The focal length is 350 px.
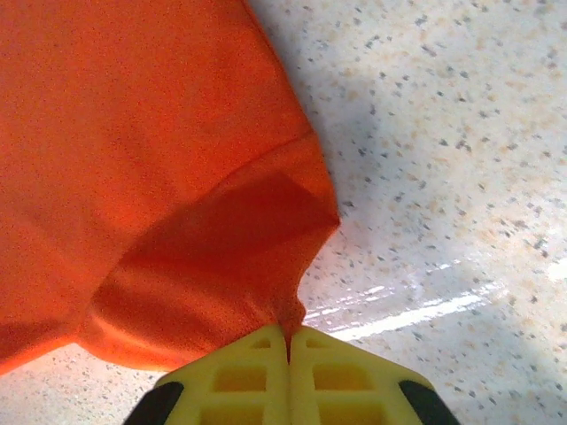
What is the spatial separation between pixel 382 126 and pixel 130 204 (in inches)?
5.47

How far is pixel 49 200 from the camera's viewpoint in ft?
0.709

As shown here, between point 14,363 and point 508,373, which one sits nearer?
point 508,373

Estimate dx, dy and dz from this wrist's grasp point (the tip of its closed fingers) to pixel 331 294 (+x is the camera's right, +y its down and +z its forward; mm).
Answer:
(21, 3, 73)

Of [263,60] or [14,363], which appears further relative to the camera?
[14,363]

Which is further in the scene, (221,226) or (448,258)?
(221,226)

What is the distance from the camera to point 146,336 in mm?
176

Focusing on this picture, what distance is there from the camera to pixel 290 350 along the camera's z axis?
0.077 m

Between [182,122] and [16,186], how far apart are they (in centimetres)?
14.0

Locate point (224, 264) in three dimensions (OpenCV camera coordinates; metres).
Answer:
(-0.028, 0.022, 0.160)

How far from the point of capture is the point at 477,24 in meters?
0.116

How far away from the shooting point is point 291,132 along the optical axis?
14.9 centimetres

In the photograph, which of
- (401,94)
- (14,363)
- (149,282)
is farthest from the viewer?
(14,363)

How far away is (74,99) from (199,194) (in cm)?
8.8

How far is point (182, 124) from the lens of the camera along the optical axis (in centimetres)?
16.6

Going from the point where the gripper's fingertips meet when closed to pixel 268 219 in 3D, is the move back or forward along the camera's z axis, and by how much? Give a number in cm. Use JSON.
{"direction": "forward", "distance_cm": 6.2}

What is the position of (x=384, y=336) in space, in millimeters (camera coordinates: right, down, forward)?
(46, 55, 160)

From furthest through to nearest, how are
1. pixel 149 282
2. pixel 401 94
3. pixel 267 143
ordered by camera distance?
pixel 149 282 > pixel 267 143 > pixel 401 94

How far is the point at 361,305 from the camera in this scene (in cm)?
16.0

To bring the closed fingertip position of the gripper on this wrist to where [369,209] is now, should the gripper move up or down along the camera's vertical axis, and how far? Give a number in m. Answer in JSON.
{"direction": "up", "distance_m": 0.037}

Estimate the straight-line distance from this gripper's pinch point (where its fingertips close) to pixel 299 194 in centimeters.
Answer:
7.3

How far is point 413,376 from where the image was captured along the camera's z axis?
0.065 m

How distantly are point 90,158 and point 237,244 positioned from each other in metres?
0.104

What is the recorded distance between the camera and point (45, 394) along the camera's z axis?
320mm

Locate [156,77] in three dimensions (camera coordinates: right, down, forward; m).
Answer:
(-0.061, -0.066, 0.163)

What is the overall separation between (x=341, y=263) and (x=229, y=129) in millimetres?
79
